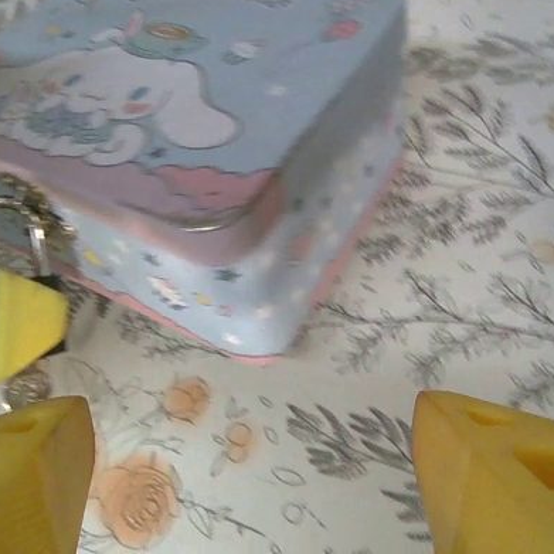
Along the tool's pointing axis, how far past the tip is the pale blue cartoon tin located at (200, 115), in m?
Roughly 0.102 metres.
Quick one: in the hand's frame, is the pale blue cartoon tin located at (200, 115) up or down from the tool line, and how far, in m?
Up: 0.026 metres.
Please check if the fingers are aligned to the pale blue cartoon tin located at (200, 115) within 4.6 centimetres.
Yes.
